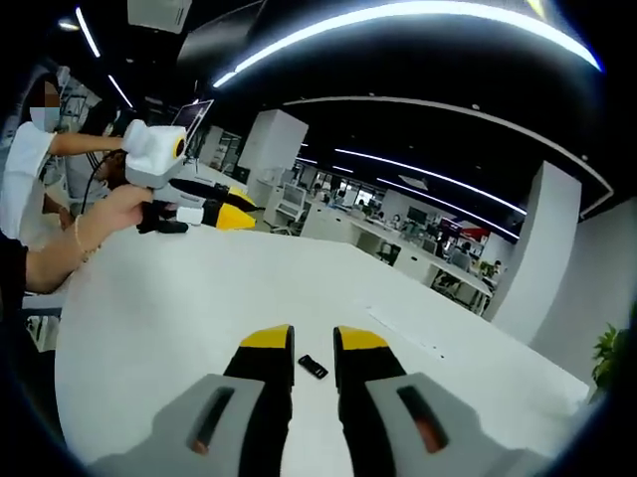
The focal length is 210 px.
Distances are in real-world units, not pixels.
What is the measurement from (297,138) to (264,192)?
1792mm

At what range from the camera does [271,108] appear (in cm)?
487.9

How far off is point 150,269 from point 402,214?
209.34 inches

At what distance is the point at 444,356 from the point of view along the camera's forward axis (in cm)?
37.4

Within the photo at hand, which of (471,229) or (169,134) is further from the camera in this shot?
(471,229)

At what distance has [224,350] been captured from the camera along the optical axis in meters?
0.227

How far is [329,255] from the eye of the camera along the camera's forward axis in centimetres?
85.9

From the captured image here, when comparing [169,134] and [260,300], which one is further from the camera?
[260,300]

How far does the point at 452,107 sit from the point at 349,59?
5.269ft

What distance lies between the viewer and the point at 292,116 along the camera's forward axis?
15.958 feet

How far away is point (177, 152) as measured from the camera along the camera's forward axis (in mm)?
190

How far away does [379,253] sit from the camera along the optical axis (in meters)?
3.673

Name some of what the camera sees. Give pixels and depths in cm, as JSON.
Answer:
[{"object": "buckle", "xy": [313, 367], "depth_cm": 25.5}, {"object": "bench", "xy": [149, 298], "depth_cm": 23.4}]

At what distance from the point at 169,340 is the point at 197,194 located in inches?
7.81

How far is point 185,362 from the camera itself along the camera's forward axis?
0.581ft

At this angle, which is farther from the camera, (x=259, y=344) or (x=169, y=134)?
(x=169, y=134)

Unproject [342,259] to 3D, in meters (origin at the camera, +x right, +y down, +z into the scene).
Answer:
(0.107, 0.098, 0.885)

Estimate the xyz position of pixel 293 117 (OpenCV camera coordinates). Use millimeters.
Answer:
(-649, -3166, 4889)
